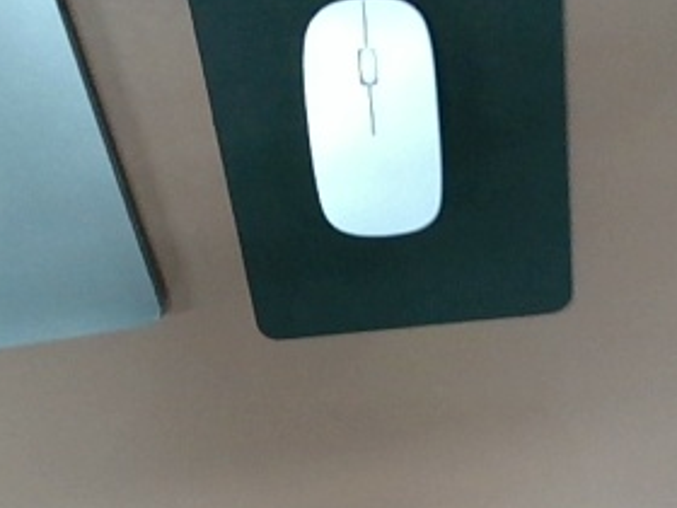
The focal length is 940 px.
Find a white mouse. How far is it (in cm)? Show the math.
Pixel: (368, 56)
Opposite edges: (309, 122), (436, 111)
Size in the image = sqrt((436 - 309)**2 + (122 - 111)**2) = 127 px
True size ~ 5.7 cm
Distance = focal length * true size / size in the image = 940 * 5.7 / 127 = 42.2 cm
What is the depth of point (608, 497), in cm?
54.6
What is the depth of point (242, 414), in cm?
51.5
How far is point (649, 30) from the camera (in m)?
0.417
